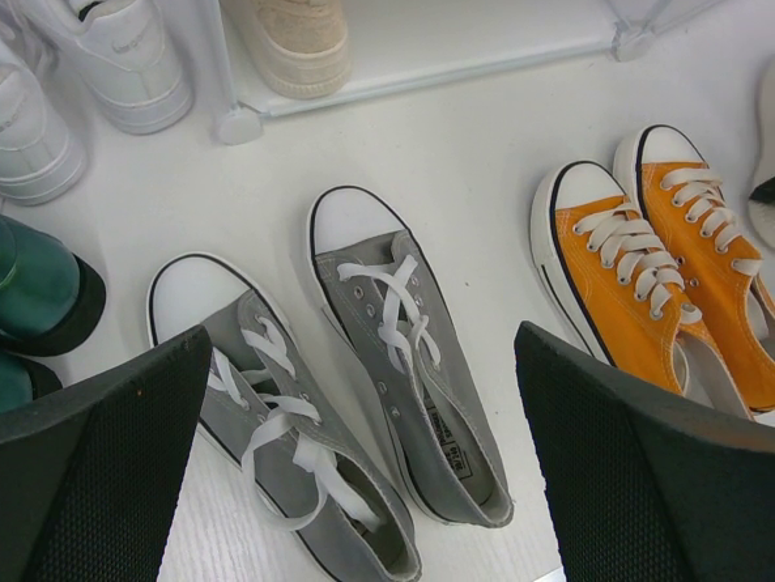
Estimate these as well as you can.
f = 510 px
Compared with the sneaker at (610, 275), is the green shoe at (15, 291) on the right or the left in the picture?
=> left
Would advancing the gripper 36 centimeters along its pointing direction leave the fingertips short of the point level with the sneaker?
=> no
